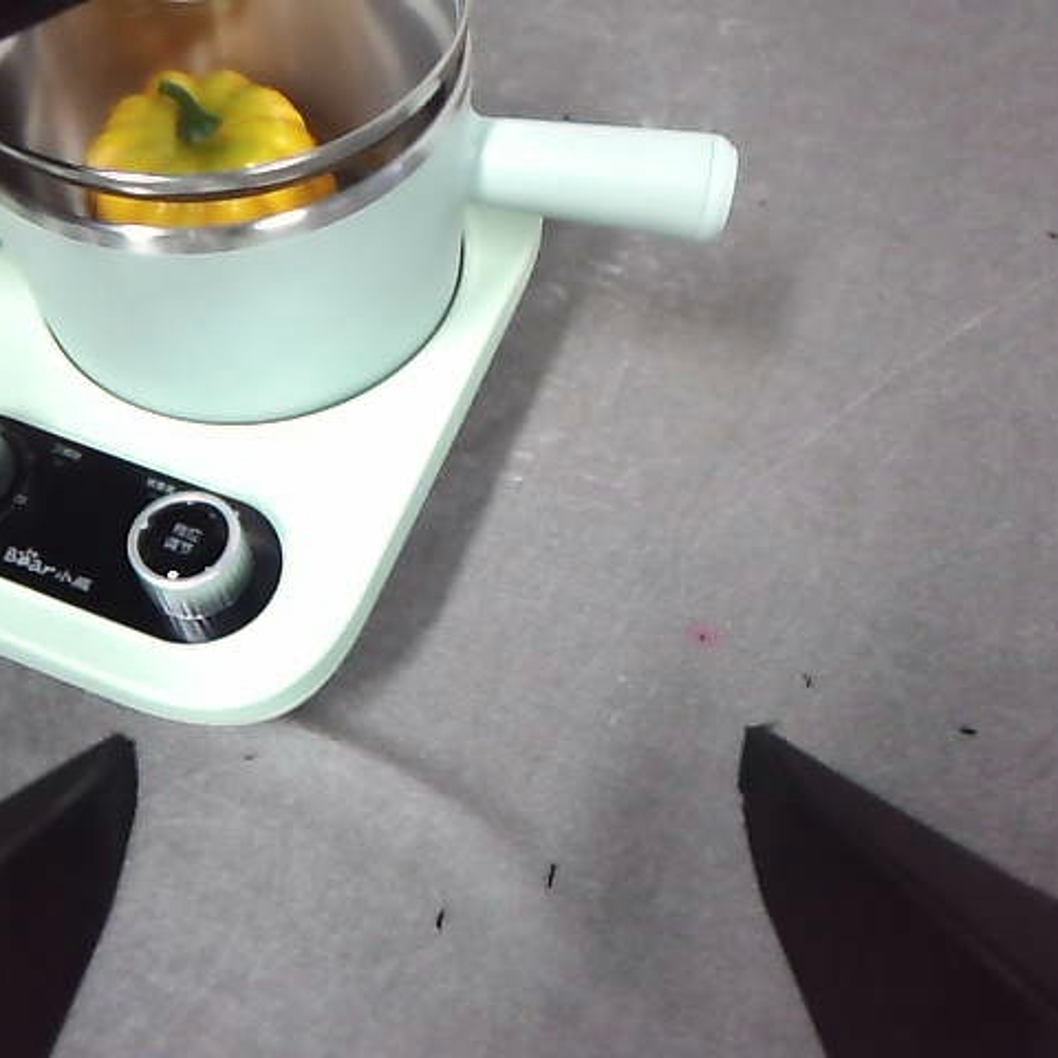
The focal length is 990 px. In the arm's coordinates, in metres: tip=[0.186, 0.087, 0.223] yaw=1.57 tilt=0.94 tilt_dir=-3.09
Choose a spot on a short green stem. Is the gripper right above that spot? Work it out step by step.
Short green stem: at (199, 122)
Where the gripper would land: (478, 1000)
Error right in the picture ≈ -0.083 m
Error up in the picture ≈ 0.242 m
Picture right, in the arm's axes = (cos(yaw), sin(yaw)) = (cos(1.57), sin(1.57)) = (0.001, 1.000)
Picture up, in the arm's axes = (-sin(yaw), cos(yaw)) = (-1.000, 0.001)
Move = error right * picture right + error up * picture up = -0.083 * (0.001, 1.000) + 0.242 * (-1.000, 0.001) = (-0.242, -0.083) m
Target = tip + move = (0.186, 0.087) + (-0.242, -0.083) = (-0.056, 0.004) m
Length of the move = sqrt((-0.242)^2 + (-0.083)^2) = 0.256 m
Lined up (within 0.02 m)? 0.256 >= 0.02, so no
